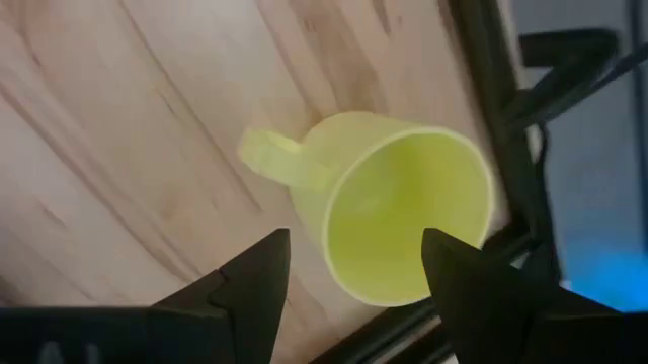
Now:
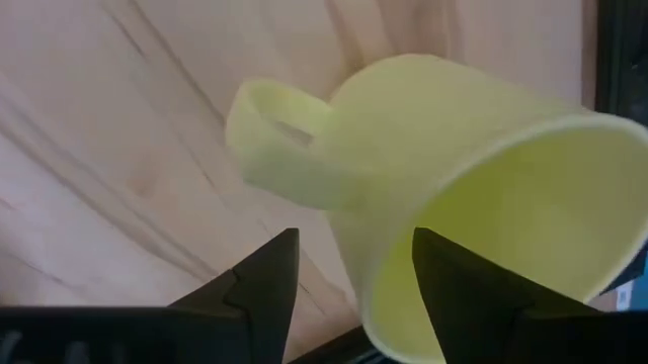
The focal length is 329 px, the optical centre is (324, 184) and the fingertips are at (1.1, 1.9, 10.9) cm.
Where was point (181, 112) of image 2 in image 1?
[199, 155]
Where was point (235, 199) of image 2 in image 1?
[235, 220]
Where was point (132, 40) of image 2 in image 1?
[169, 106]
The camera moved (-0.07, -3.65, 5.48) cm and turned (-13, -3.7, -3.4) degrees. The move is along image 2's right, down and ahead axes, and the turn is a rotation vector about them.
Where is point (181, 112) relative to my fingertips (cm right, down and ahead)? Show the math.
Match in image 1: (199, 155)
Lens distortion: small
With the camera's turn undone = (199, 155) rotated by (13, 3.7, 3.4) degrees = (222, 71)
Shift in x = 222 - 181 = 41 px
Pixels from centre = 222 - 324 = -102 px
Depth = (focal length × move right - pixels from centre × move ahead) / shift = (329 × (-0.07) - (-102) × 5.48) / 41 = (-23.03 - (-558.96)) / 41 = 535.93 / 41 = 13.1 cm
Right of the camera = (x - centre x) × depth / focal length = (181 - 324) × 13.1 / 329 = -5.7 cm
Down from the camera = (y - centre y) × depth / focal length = (112 - 184) × 13.1 / 329 = -2.9 cm
From the fingertips = (right, down, depth) - fingertips = (-5.7, -2.9, 13.1) - (1.1, 1.9, 10.9) = (-6.8, -4.8, 2.2) cm
Between the fingers? no
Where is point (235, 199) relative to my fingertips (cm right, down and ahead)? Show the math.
Match in image 1: (235, 220)
Lens distortion: small
With the camera's turn undone = (235, 220) rotated by (13, 3.7, 3.4) degrees = (258, 140)
Shift in y = 140 - 199 = -59 px
Pixels from centre = 140 - 184 = -44 px
Depth = (focal length × move down - pixels from centre × move ahead) / shift = (329 × (-3.65) - (-44) × 5.48) / (-59) = (-1200.85 - (-241.12)) / (-59) = -959.73 / (-59) = 16.3 cm
Right of the camera = (x - centre x) × depth / focal length = (235 - 324) × 16.3 / 329 = -4.4 cm
Down from the camera = (y - centre y) × depth / focal length = (199 - 184) × 16.3 / 329 = 0.7 cm
From the fingertips = (right, down, depth) - fingertips = (-4.4, 0.7, 16.3) - (1.1, 1.9, 10.9) = (-5.5, -1.2, 5.4) cm
Between the fingers? no
